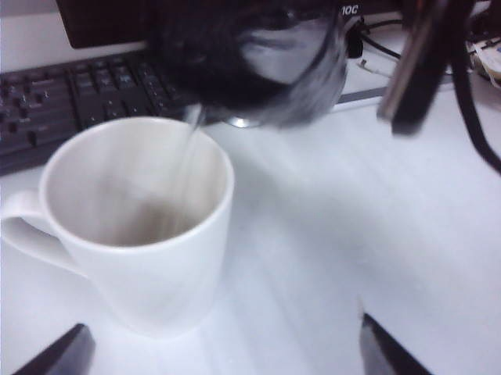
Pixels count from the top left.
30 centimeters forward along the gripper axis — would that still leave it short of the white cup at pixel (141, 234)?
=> nope
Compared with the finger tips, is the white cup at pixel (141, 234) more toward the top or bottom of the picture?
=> top
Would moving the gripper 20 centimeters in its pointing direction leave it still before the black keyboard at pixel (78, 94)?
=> yep
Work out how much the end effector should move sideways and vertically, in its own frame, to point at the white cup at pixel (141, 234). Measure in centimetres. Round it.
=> left: 7, down: 6
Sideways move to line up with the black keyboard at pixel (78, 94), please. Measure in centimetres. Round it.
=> left: 16
